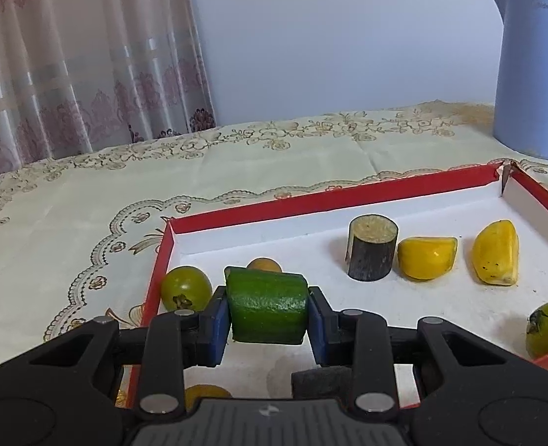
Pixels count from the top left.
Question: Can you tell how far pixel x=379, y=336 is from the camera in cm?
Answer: 8.8 cm

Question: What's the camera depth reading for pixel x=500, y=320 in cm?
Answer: 20.1 cm

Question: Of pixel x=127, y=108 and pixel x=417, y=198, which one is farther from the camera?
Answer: Pixel x=127, y=108

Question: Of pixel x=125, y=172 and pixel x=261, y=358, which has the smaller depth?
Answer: Pixel x=261, y=358

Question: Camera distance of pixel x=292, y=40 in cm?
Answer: 108.8 cm

